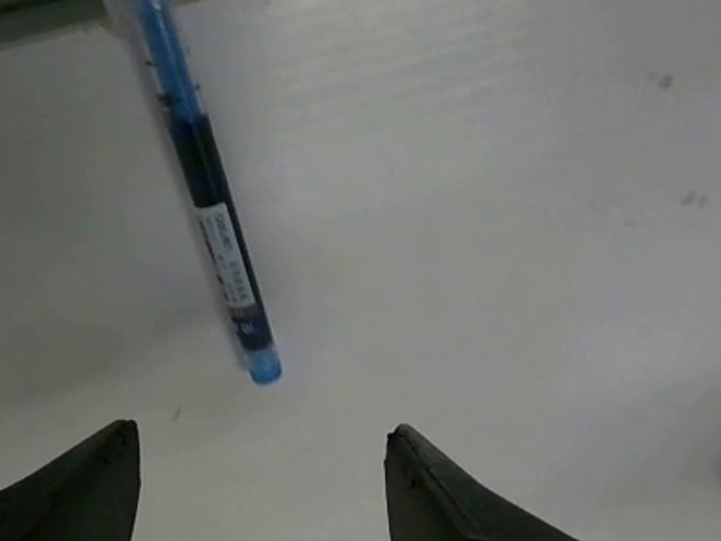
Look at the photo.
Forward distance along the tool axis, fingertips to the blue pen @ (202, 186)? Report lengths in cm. 5.5
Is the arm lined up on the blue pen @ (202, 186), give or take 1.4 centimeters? No.
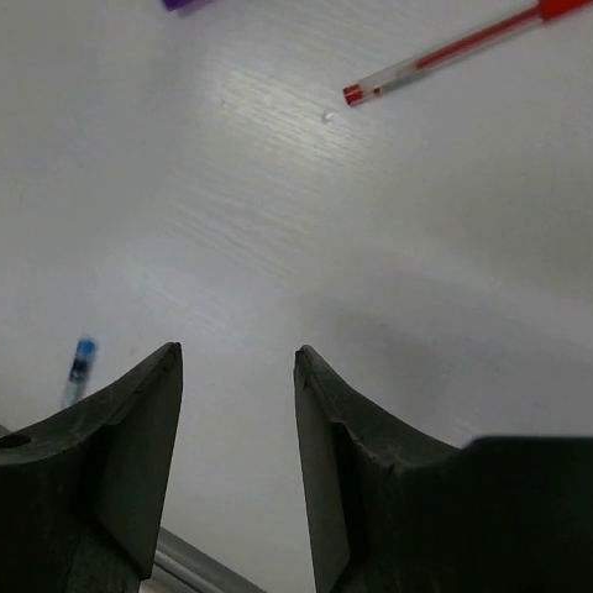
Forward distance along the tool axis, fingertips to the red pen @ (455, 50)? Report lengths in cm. 13.7
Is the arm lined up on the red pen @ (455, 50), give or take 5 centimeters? No.
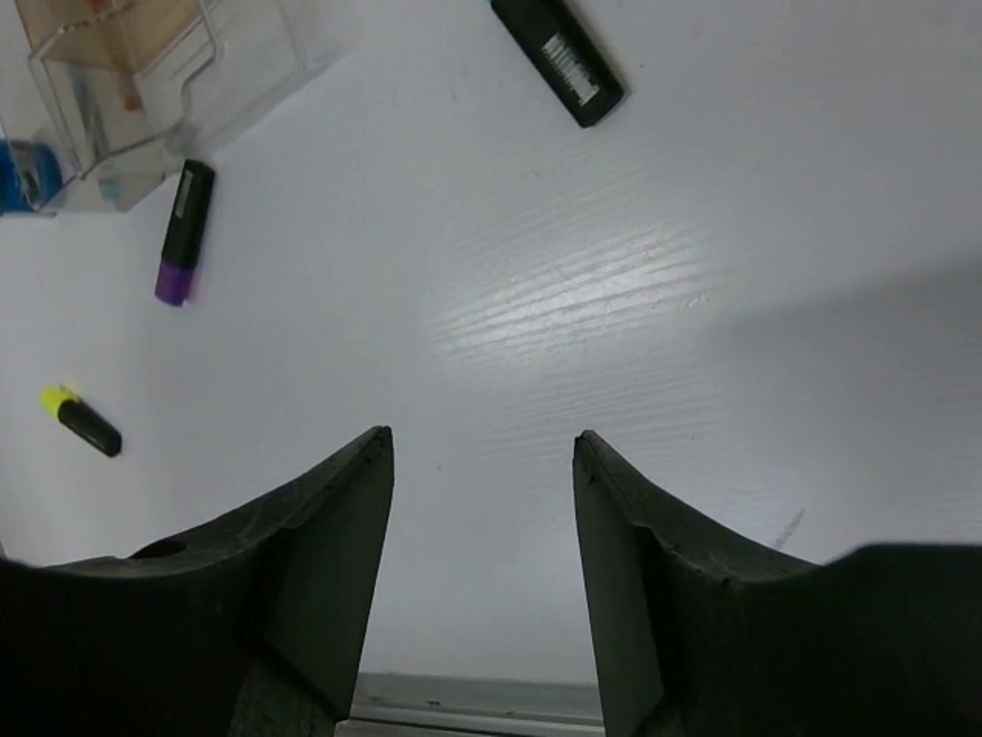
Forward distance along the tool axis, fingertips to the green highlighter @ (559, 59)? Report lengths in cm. 19.0
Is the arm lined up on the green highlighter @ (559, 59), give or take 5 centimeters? Yes.
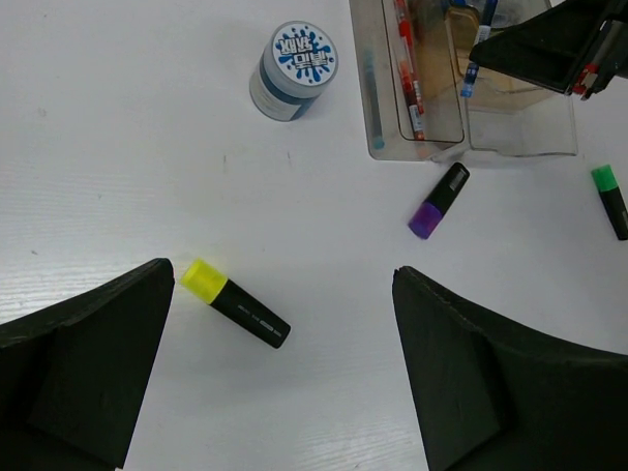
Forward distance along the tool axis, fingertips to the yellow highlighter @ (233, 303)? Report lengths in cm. 8.5
